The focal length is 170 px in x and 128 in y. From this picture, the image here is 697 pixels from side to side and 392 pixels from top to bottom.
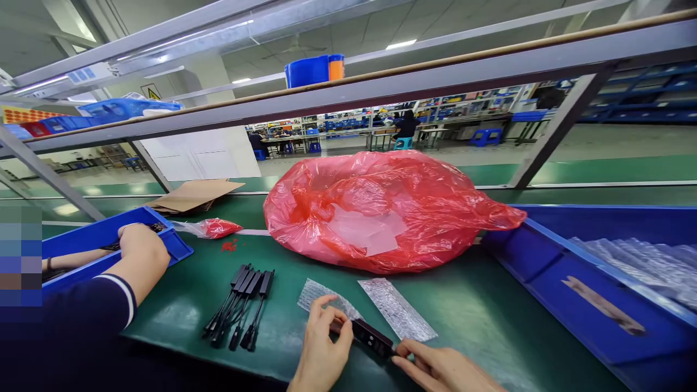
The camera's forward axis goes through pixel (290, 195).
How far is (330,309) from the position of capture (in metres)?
0.314

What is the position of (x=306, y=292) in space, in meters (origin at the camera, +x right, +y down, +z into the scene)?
(0.037, 0.307, 0.406)

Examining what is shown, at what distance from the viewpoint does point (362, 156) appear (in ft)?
2.560

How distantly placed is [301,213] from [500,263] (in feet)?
1.791

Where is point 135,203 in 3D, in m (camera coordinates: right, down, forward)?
(-1.206, 0.080, 1.325)

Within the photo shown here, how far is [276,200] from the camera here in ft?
2.182

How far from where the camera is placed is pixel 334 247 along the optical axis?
1.486 ft

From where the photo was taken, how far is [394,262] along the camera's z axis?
420 mm

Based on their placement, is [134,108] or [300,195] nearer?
[300,195]

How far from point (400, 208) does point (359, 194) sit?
15.3 centimetres

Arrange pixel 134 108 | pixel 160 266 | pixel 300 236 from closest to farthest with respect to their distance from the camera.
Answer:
pixel 160 266
pixel 300 236
pixel 134 108

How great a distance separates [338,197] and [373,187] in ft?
0.355

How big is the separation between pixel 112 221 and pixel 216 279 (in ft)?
1.919

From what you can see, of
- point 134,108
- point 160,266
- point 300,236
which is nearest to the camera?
point 160,266

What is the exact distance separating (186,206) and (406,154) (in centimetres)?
107.5

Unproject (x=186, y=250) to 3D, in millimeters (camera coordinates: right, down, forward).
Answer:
(-381, 267, 619)

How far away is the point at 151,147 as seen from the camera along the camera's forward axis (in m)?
2.428

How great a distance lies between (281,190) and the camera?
0.673 metres

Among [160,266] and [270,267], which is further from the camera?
[270,267]

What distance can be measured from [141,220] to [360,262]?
90.4cm

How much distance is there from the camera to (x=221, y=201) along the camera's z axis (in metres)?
1.350

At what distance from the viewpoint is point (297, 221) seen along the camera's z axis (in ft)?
1.739
